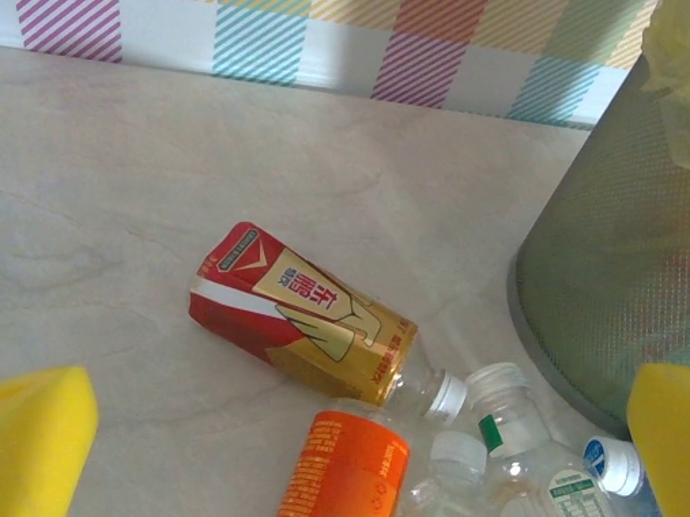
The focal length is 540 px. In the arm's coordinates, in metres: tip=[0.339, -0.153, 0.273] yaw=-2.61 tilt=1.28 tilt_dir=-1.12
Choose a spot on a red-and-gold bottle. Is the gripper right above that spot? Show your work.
Red-and-gold bottle: at (304, 320)
Going straight down, the gripper lands: below the image
Error right in the image ≈ 0.019 m
Error up in the image ≈ 0.134 m
Image right, in the arm's axes = (cos(yaw), sin(yaw)) = (cos(-2.61), sin(-2.61)) = (-0.862, -0.507)
Image up, in the arm's axes = (-sin(yaw), cos(yaw)) = (0.507, -0.862)
Move = error right × image right + error up × image up = 0.019 × (-0.862, -0.507) + 0.134 × (0.507, -0.862) = (0.052, -0.125) m
Goal = tip + move = (0.339, -0.153) + (0.052, -0.125) = (0.391, -0.278) m
Length of the move = √(0.052² + (-0.125)²) = 0.135 m
Lined up (within 0.02 m)? 0.135 ≥ 0.02, so no
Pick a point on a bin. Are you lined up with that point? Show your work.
Bin: at (663, 272)
Going straight down, the gripper lands: below the image
Error right in the image ≈ 0.205 m
Error up in the image ≈ 0.142 m
Image right, in the arm's axes = (cos(yaw), sin(yaw)) = (cos(-2.61), sin(-2.61)) = (-0.862, -0.507)
Image up, in the arm's axes = (-sin(yaw), cos(yaw)) = (0.507, -0.862)
Move = error right × image right + error up × image up = 0.205 × (-0.862, -0.507) + 0.142 × (0.507, -0.862) = (-0.105, -0.226) m
Goal = tip + move = (0.339, -0.153) + (-0.105, -0.226) = (0.234, -0.379) m
Length of the move = √((-0.105)² + (-0.226)²) = 0.249 m
Lined up (within 0.02 m)? 0.249 ≥ 0.02, so no
